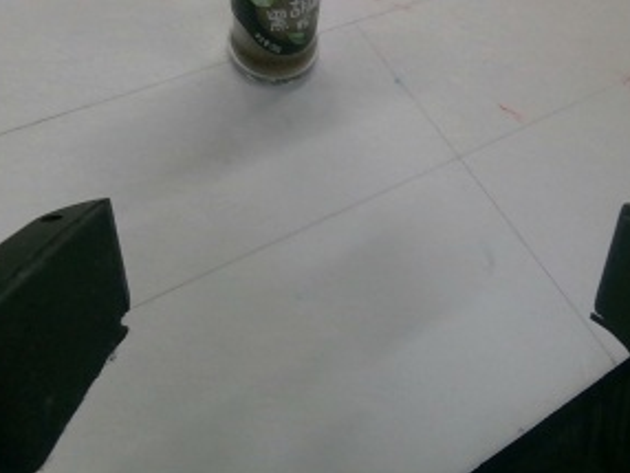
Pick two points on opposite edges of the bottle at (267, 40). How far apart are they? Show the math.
Physical size ≈ 3.8 cm
Edges: (230, 40), (316, 40)
Size in pixels = 316 − 230 = 86 px
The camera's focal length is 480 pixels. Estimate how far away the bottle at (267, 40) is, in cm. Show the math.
Distance from the camera = focal length × physical size / size in pixels = 480 × 3.8 / 86 = 21.2 cm
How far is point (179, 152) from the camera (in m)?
0.198
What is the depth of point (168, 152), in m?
0.197
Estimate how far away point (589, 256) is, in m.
0.204
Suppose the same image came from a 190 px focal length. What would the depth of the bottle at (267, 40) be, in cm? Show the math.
Distance from the camera = focal length × physical size / size in pixels = 190 × 3.8 / 86 = 8.4 cm
